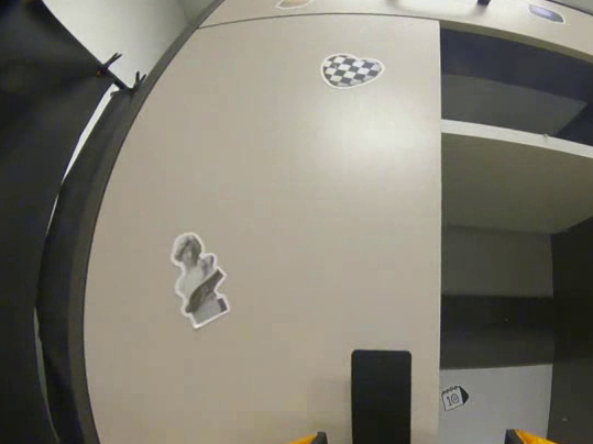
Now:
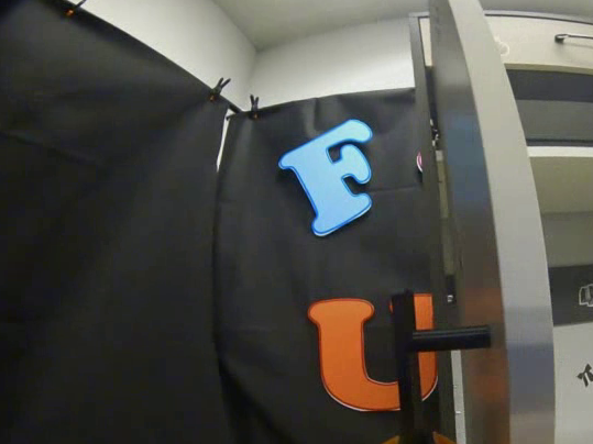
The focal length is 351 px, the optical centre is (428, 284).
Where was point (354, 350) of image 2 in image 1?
hidden
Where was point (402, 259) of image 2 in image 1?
hidden
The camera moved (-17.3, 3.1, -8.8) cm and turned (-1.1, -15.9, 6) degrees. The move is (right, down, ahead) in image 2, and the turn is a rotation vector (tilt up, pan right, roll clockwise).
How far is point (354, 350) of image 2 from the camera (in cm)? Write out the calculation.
In image 1: hidden, so can't triangulate
Estimated depth ≈ 73.8 cm
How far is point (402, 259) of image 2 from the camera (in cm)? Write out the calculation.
In image 1: hidden, so can't triangulate
Estimated depth ≈ 78.9 cm
